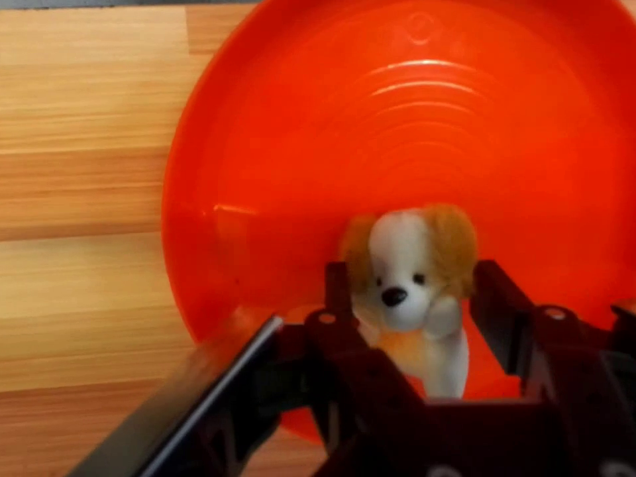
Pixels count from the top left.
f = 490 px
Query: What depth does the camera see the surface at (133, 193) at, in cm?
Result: 18.1cm
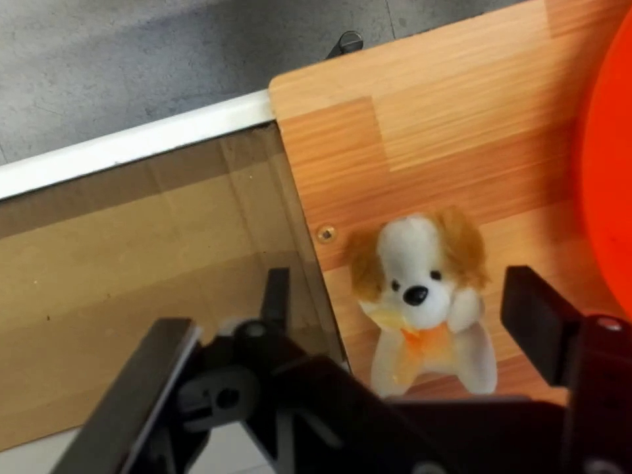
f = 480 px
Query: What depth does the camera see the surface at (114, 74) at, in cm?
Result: 70.7cm
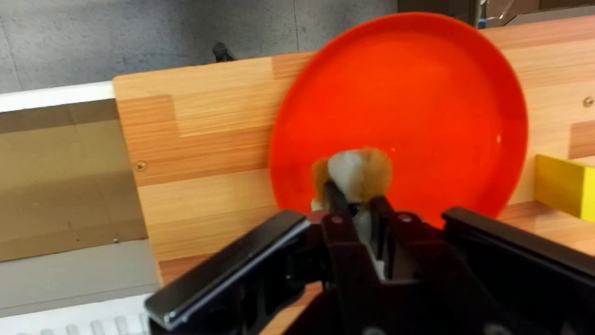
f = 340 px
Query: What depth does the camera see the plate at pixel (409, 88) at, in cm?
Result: 24.2cm
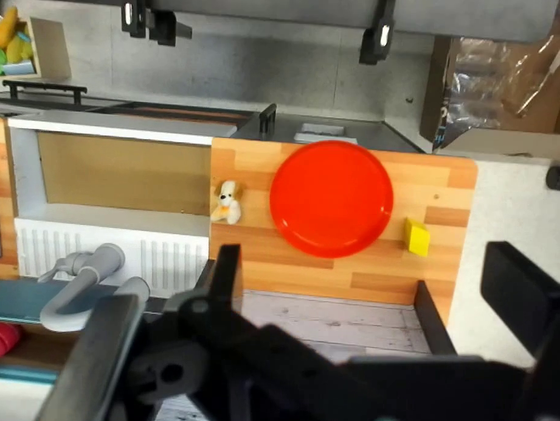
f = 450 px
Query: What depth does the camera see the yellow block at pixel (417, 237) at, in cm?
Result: 62.8cm
